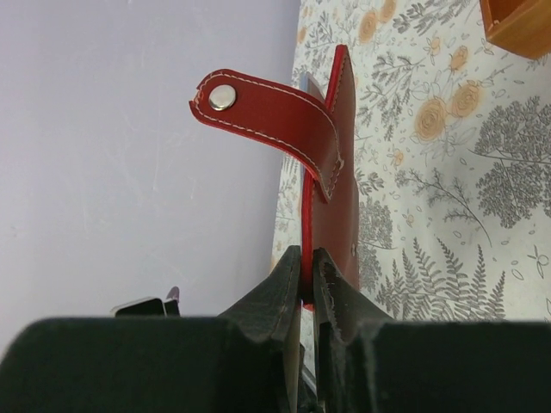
whats closer to the camera the point at (506, 48) or the point at (75, 263)
Answer in JSON.
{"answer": "point at (506, 48)"}
How far are the point at (445, 150) and the point at (506, 48) from each other? Answer in inches. Answer in JSON.
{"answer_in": 3.9}
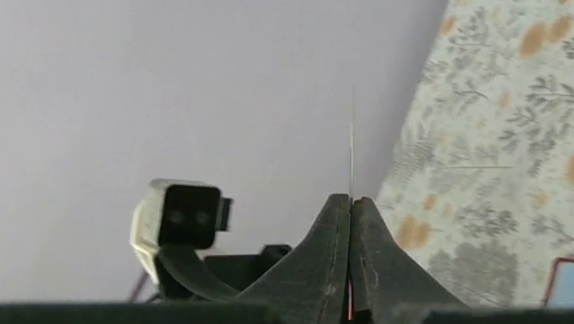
whats closer to the camera the point at (138, 243) or the point at (216, 35)
Answer in JSON.
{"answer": "point at (138, 243)"}
How far are the point at (108, 163) and the point at (138, 243) from each other? Answer in inches. Answer in JSON.
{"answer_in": 17.0}
